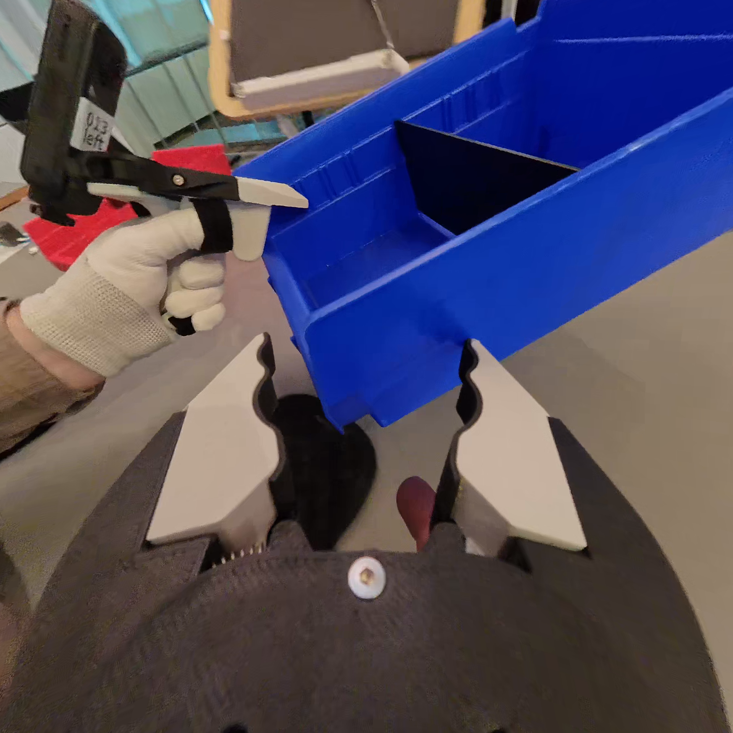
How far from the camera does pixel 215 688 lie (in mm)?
39

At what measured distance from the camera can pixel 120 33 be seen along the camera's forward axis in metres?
3.795

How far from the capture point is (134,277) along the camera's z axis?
21.3 centimetres

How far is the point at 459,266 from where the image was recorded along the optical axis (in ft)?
0.351

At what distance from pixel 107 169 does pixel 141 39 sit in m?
6.211

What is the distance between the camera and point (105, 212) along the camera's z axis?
54.7 cm

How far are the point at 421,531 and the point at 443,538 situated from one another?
163 mm

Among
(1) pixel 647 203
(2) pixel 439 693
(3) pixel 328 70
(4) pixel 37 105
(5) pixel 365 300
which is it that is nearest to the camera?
(2) pixel 439 693

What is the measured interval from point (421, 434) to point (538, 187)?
17.6 centimetres

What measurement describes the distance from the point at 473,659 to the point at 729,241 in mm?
450

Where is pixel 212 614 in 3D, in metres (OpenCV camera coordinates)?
(-0.023, 0.036, 0.045)

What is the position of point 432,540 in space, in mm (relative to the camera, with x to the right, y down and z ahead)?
(13, 33, 59)

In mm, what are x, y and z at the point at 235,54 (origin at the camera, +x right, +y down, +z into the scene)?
(-164, -390, 384)

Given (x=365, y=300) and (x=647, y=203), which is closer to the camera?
(x=365, y=300)

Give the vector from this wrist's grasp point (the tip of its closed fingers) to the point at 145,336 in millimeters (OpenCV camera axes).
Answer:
(-174, -8, 89)

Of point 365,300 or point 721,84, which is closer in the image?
point 365,300

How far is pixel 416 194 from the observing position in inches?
10.77

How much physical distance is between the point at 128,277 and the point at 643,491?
1.194 feet

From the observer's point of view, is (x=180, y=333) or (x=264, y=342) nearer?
(x=264, y=342)

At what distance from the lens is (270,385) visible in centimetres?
10.3

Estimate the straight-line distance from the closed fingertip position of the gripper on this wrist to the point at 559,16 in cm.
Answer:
27.3

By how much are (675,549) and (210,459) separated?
0.245 meters

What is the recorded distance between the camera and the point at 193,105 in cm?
432.8

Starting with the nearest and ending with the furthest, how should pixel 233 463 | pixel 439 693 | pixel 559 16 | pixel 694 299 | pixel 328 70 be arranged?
pixel 439 693 < pixel 233 463 < pixel 559 16 < pixel 694 299 < pixel 328 70

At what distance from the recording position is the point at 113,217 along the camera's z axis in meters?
0.547

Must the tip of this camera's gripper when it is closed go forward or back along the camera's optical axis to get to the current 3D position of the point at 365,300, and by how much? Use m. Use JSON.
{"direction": "back", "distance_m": 0.051}

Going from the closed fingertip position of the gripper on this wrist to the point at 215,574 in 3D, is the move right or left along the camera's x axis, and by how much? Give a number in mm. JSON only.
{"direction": "left", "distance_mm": 25}
